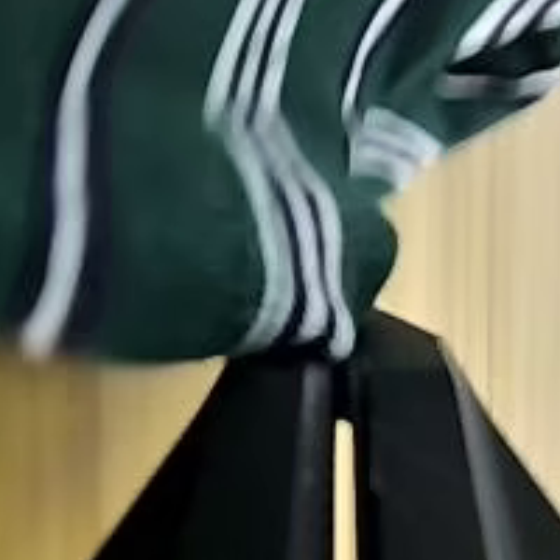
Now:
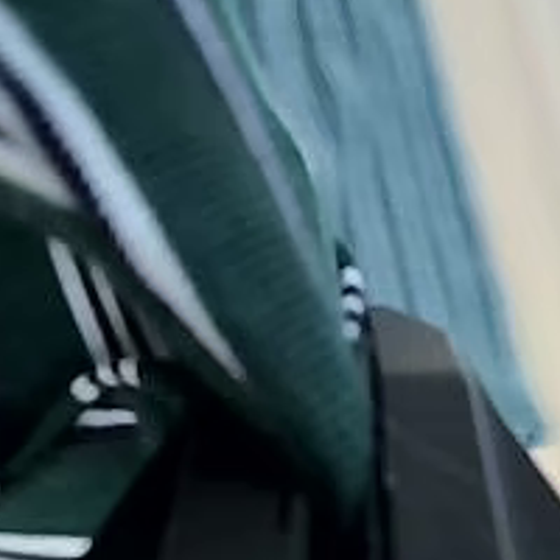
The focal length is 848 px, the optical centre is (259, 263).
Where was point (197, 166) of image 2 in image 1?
moved
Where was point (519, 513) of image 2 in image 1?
on the gripper
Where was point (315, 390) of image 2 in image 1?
moved
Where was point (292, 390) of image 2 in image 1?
moved
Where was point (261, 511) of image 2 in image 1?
on the gripper
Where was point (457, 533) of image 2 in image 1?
on the gripper
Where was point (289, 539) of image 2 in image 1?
on the gripper
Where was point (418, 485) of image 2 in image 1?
on the gripper
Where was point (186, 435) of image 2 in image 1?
on the gripper
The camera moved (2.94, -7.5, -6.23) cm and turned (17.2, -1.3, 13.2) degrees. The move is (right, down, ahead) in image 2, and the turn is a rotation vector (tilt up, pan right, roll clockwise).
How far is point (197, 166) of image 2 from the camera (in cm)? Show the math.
Same point in image 1: it moved, so can't triangulate
Estimated depth ≈ 6.7 cm
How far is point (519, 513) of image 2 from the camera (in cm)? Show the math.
Same point in image 1: it moves with the camera, so can't triangulate
Estimated depth ≈ 6.1 cm
